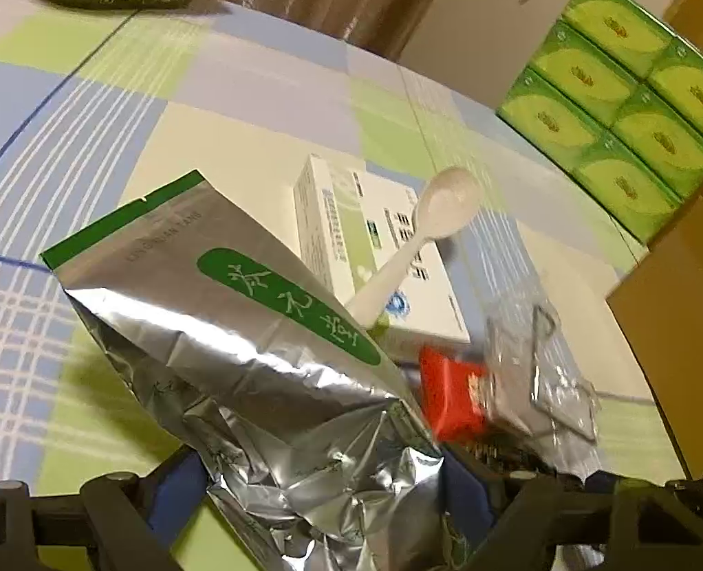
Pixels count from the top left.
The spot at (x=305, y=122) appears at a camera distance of 36.7 centimeters.
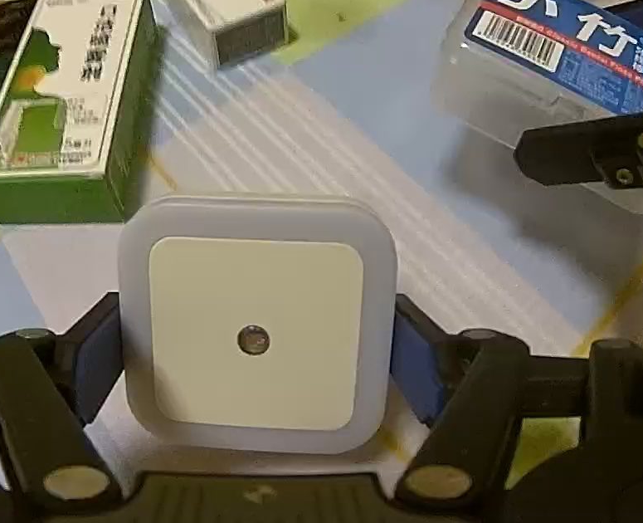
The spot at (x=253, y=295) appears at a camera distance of 13.1 centimeters.
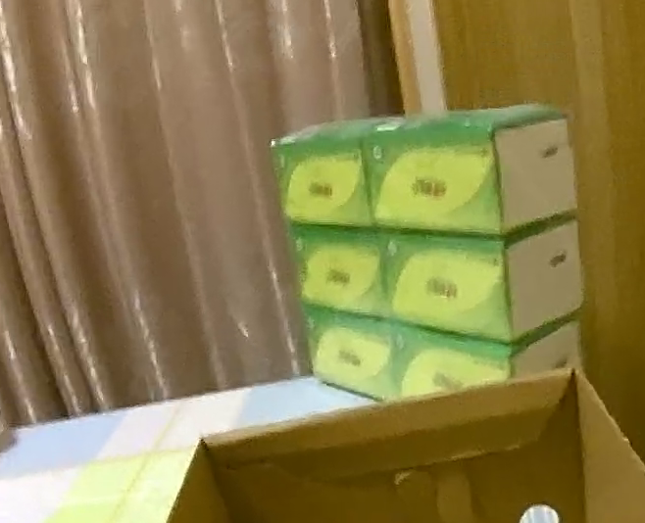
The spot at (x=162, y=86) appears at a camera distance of 153.9 centimeters.
